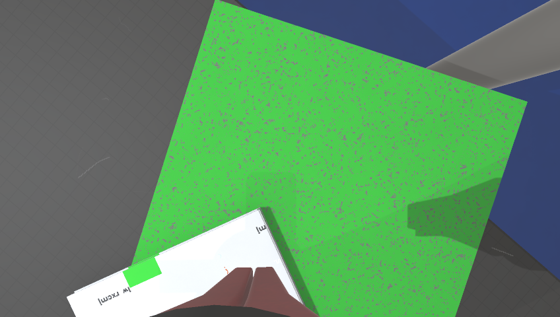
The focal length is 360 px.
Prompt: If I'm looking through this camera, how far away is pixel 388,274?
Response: 26.7 centimetres

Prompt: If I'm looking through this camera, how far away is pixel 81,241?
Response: 26.5 centimetres

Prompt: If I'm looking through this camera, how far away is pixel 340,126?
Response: 26.4 centimetres

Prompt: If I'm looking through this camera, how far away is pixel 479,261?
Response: 26.8 centimetres

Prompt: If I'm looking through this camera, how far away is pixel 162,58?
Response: 26.2 centimetres

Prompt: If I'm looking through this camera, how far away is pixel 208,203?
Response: 26.4 centimetres

